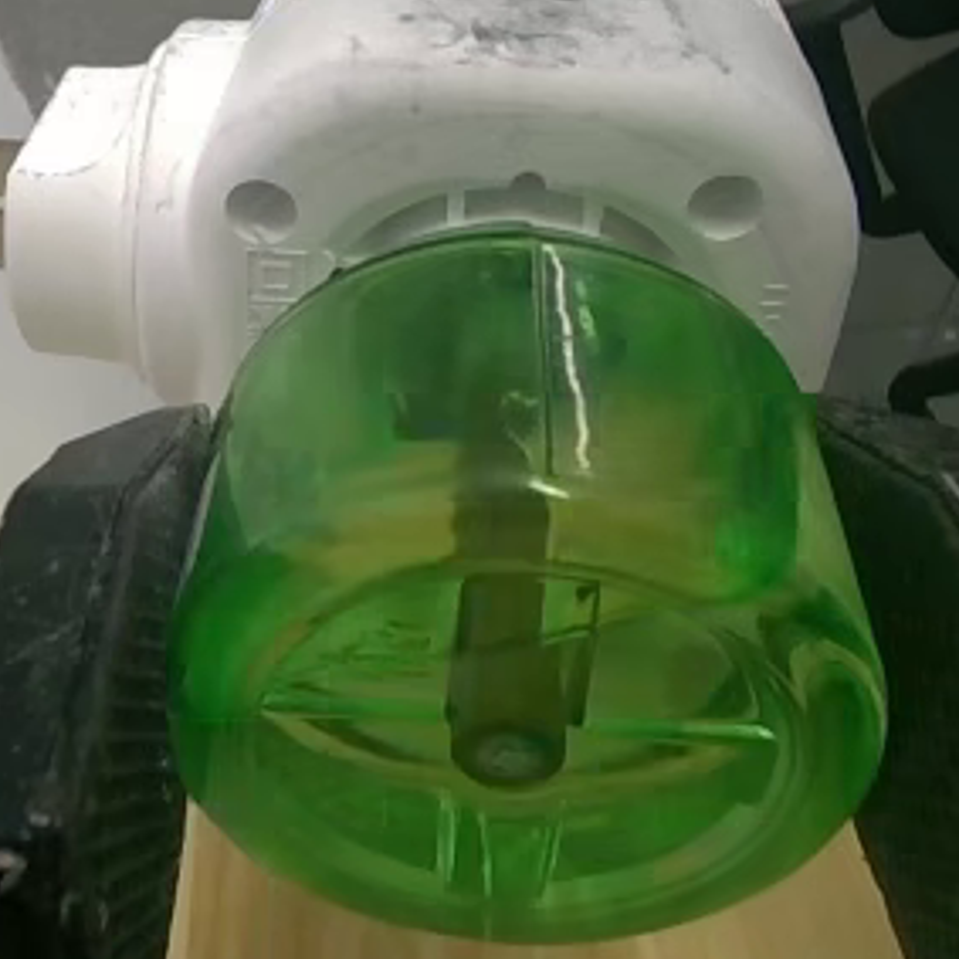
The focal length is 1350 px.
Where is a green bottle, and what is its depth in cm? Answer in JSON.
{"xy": [530, 662], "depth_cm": 7.6}
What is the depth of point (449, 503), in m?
0.07
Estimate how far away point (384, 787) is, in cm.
8.2
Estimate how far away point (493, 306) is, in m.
0.08
